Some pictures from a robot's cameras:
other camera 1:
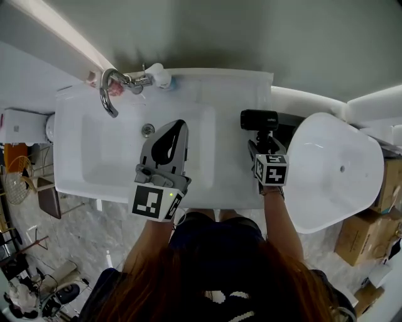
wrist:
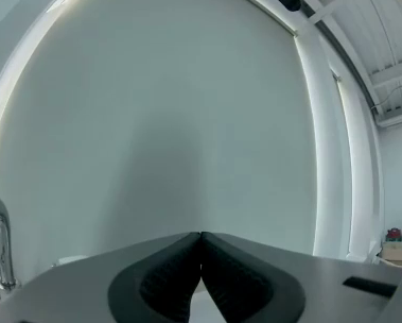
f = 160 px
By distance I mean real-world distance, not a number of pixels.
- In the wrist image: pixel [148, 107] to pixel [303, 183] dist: 909 millimetres
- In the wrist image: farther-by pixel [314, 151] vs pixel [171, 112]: 449 millimetres
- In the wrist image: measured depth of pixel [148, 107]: 502 millimetres
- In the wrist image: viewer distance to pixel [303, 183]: 856 millimetres
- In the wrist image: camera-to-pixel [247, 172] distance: 657 millimetres
